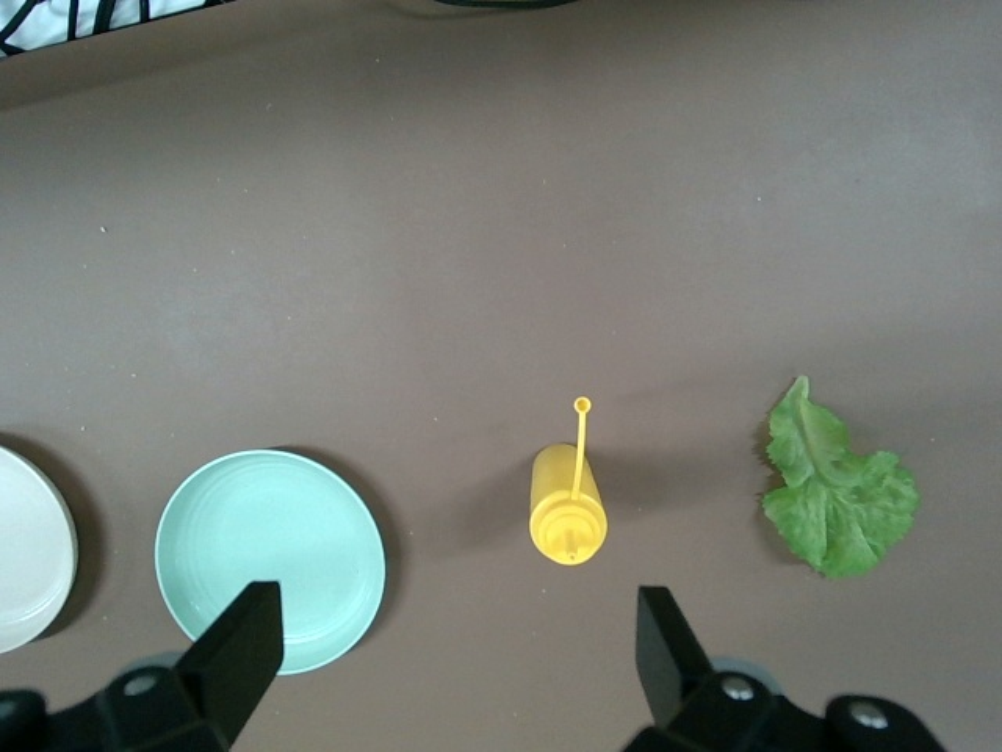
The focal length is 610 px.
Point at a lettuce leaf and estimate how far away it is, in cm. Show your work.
Location: (847, 505)
Edges: (772, 440), (891, 544)
Apparent size = sqrt((891 - 772)^2 + (544 - 440)^2) = 158 px
Actual size ≈ 13.5 cm
Depth = focal length * actual size / apparent size = 610 * 13.5 / 158 = 52.1 cm
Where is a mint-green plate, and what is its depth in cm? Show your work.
Location: (262, 513)
Edges: (164, 515), (379, 599)
Apparent size = sqrt((379 - 164)^2 + (599 - 515)^2) = 231 px
Actual size ≈ 19.7 cm
Depth = focal length * actual size / apparent size = 610 * 19.7 / 231 = 52.0 cm
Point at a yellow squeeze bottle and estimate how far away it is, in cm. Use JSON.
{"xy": [569, 524], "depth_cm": 36.6}
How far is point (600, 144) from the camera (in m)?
0.49
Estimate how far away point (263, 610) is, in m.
0.14
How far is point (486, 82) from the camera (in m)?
0.48
